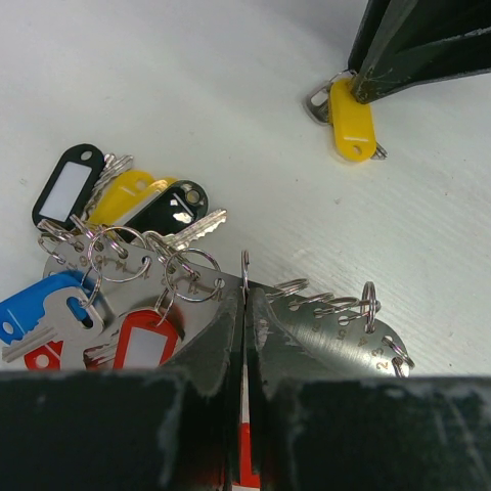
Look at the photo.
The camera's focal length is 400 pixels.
Seen from the reverse side of a transparent slide of this photo, which side of the red tag seen at (146, 343) is the black tag seen at (64, 196) on: left or right?
Right
From the camera's view, which side of the yellow tag seen at (351, 118) should you push, right or left, to slide it away from the red tag seen at (146, 343)?
Left
Suppose a light puff of air blows the yellow tag seen at (351, 118) slightly toward the camera's left. Do the yellow tag seen at (351, 118) and the stamped key seen at (59, 324) end up closer together or further apart?
Closer together
If the items were numbered upward starting from the bottom of the picture, which of the stamped key seen at (59, 324) or the black tag seen at (64, 196) gets the smaller number?
The stamped key
